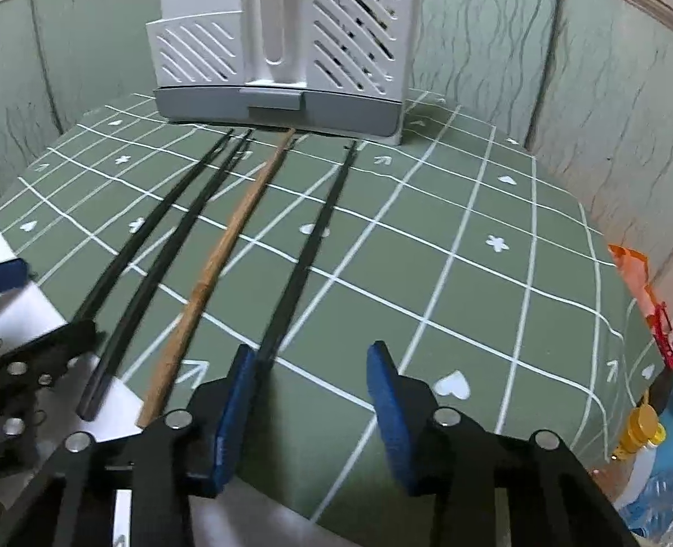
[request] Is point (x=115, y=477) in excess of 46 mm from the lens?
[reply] Yes
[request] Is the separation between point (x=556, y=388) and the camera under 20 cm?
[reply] Yes
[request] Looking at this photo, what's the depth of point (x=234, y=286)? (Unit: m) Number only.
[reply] 0.161
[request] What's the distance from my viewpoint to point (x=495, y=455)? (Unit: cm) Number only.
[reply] 6.7
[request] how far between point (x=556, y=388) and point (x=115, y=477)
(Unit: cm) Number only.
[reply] 17.1
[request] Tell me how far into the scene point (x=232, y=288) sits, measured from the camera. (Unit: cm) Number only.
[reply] 16.0
